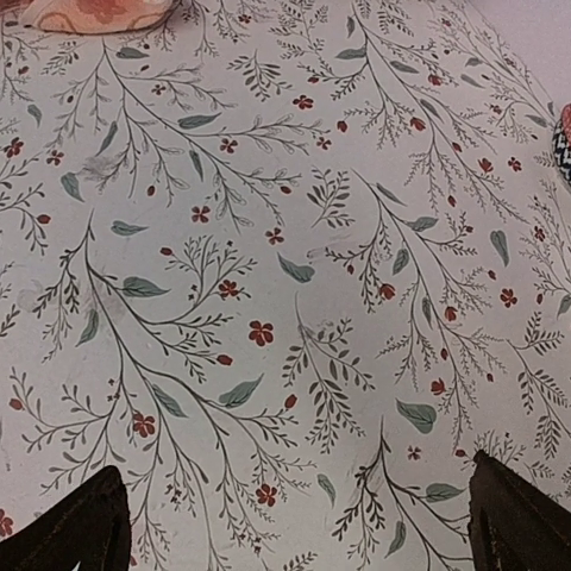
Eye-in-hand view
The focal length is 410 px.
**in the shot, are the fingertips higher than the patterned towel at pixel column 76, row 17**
No.

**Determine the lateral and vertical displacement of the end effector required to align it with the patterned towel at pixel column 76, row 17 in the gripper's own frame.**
Shift 8.3 inches to the left and 7.6 inches up.

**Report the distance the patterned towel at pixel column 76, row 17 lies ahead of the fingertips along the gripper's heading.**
About 12.3 inches along the axis.

